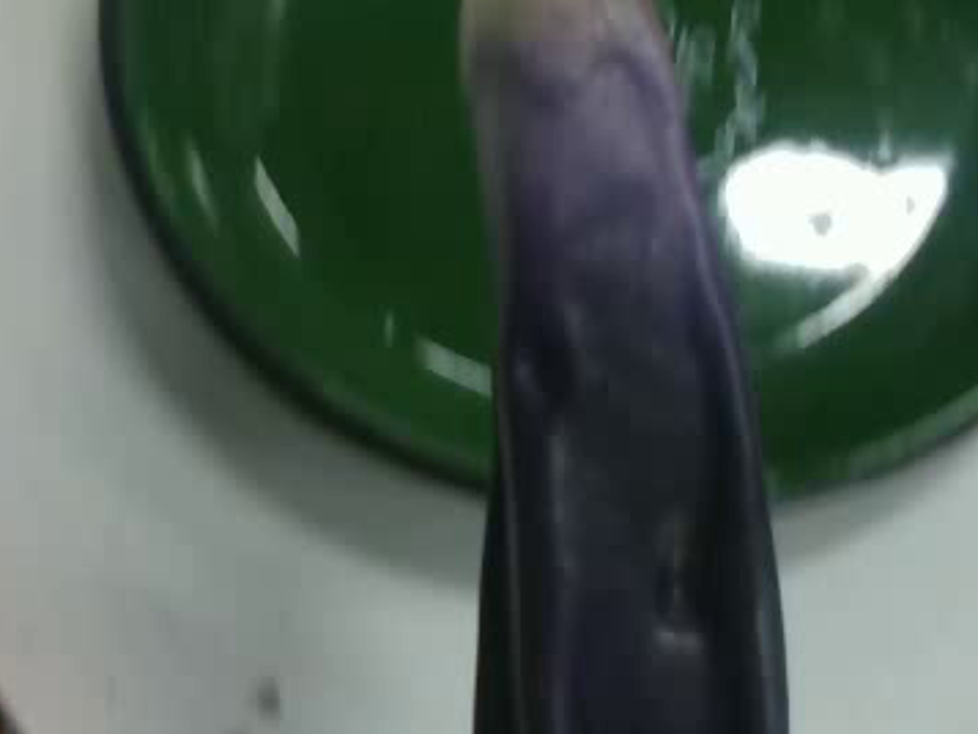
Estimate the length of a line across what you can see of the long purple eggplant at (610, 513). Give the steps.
Physical span ~ 2.7 cm
Opposite edges: (492, 517), (766, 509)
Span in the image = sqrt((766 - 492)**2 + (517 - 509)**2) = 274 px
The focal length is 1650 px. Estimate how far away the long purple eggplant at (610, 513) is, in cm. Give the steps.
Distance = focal length * physical span / span in the image = 1650 * 2.7 / 274 = 16.3 cm
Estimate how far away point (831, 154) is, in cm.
36.1
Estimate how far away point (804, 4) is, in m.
0.368
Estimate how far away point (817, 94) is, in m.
0.364
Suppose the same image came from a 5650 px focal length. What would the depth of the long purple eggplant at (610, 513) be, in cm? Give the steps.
Distance = focal length * physical span / span in the image = 5650 * 2.7 / 274 = 55.7 cm
